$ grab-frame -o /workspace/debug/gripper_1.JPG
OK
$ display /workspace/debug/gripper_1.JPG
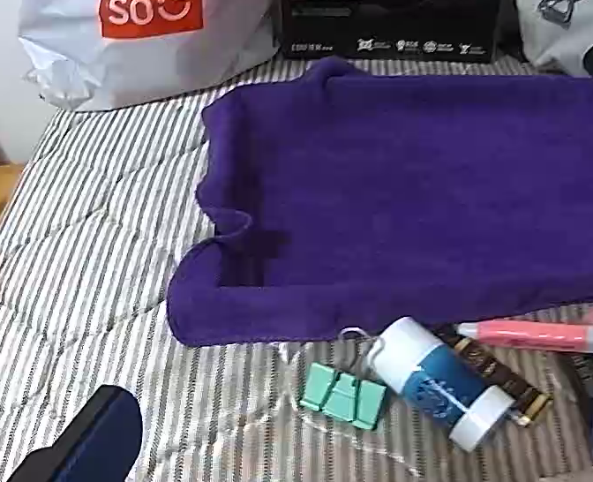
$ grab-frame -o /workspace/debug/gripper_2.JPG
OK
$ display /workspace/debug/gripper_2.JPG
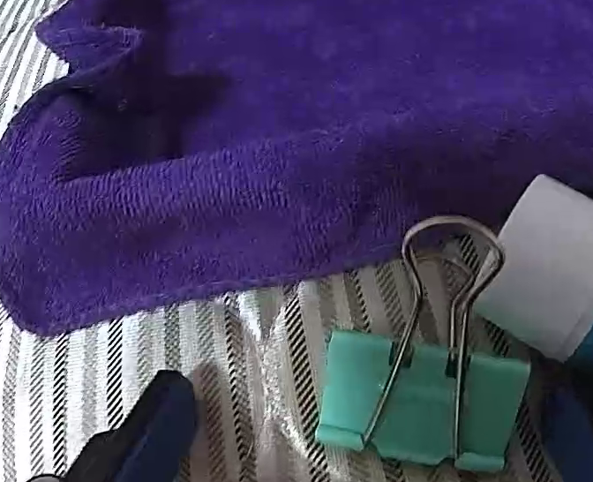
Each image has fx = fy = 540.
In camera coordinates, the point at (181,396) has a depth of 10.9 cm.
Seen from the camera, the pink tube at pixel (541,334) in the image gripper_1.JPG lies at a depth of 27.8 cm.
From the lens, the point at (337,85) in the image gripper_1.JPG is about 42.4 cm away.
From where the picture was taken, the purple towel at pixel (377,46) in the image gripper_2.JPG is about 18.0 cm away.
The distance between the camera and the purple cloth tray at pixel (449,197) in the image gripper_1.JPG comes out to 37.5 cm.
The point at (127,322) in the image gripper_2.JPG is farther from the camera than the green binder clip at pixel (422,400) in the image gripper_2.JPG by 3.1 cm.
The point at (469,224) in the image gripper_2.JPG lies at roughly 12.5 cm from the camera.
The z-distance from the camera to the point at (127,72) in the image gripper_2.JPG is 13.4 cm.
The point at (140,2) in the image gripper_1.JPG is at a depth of 38.2 cm.
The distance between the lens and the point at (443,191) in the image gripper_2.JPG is 12.2 cm.
